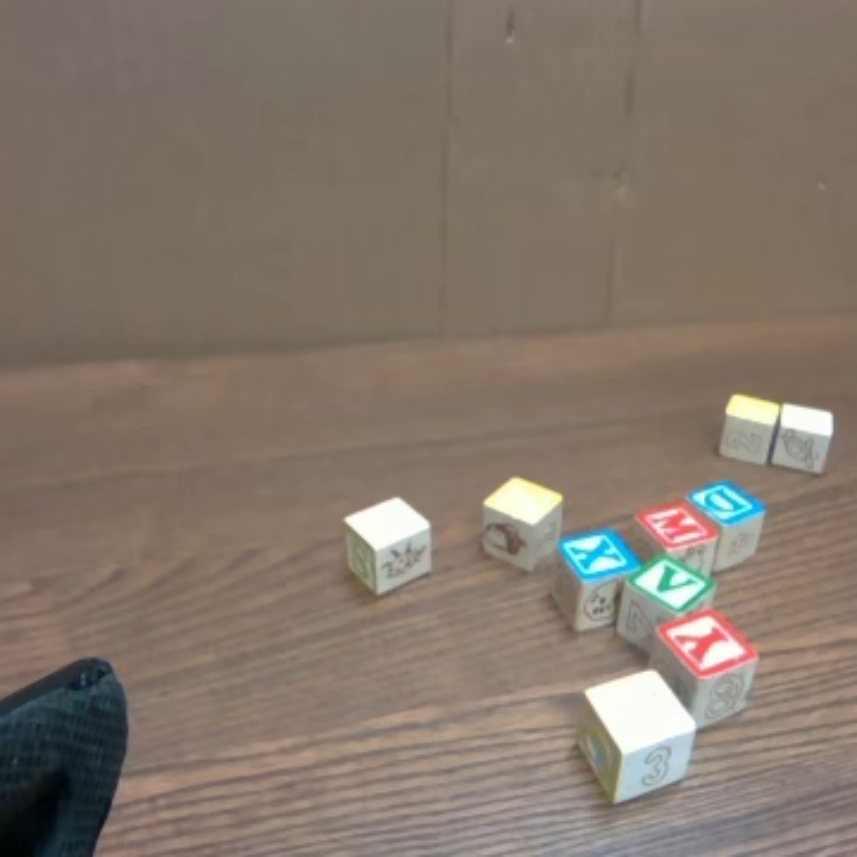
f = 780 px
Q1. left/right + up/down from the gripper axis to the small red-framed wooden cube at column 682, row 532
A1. Right by 7.9 cm, then down by 13.2 cm

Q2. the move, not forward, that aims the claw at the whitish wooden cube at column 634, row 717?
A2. Right by 4.2 cm, then down by 13.7 cm

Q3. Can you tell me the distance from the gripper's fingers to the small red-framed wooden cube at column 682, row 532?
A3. About 28.3 cm

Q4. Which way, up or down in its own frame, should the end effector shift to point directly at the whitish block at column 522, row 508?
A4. Down

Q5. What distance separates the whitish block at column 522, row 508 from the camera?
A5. About 37.7 cm

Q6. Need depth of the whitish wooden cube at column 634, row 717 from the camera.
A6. About 27.0 cm

